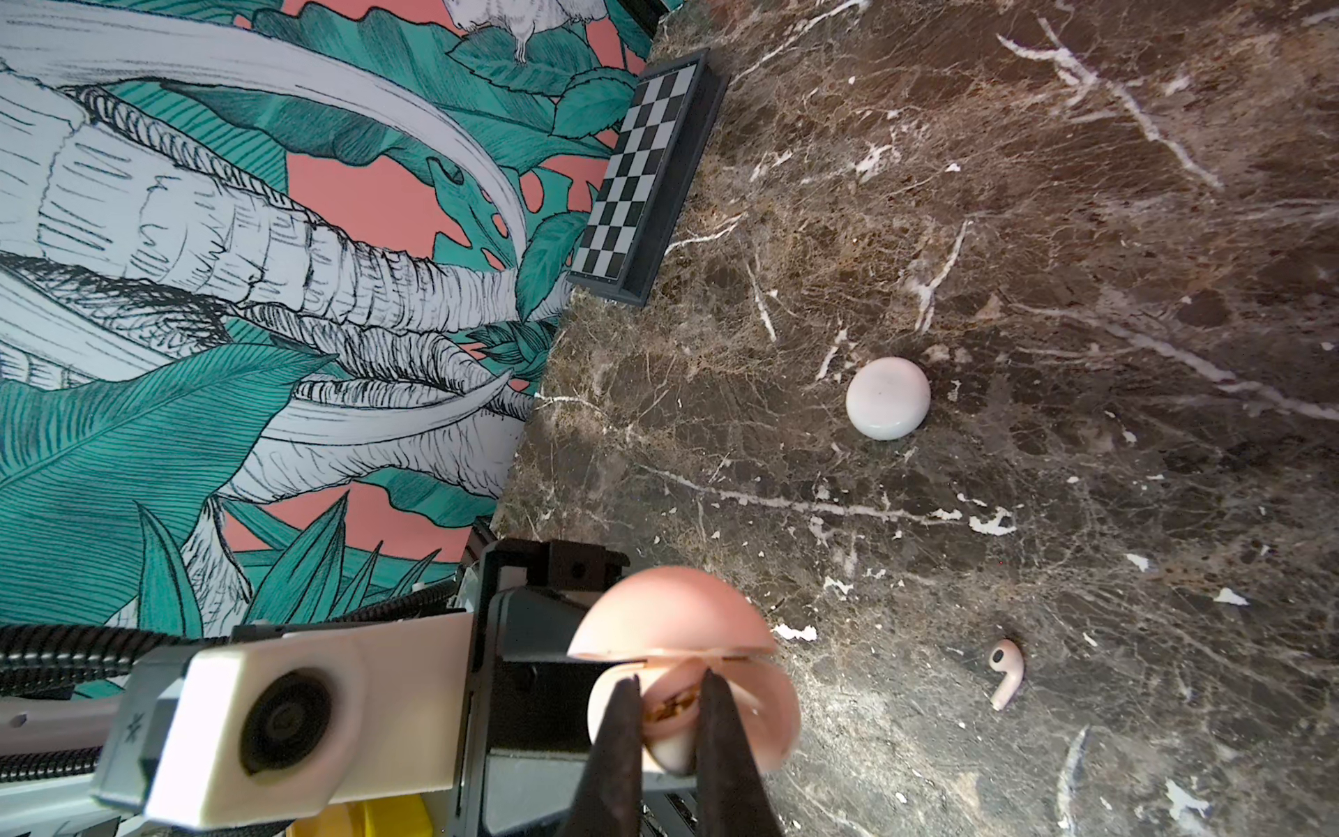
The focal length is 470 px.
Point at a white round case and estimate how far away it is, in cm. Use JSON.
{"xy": [887, 395], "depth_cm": 29.1}
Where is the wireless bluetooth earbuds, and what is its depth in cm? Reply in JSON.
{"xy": [671, 751], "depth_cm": 9.6}
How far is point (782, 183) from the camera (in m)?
0.42
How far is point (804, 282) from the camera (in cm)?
37.9
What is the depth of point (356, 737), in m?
0.12
